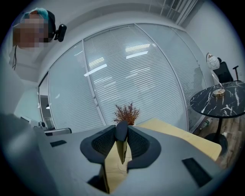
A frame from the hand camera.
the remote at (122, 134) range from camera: 93mm
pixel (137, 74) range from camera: 631mm
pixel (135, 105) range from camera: 619mm
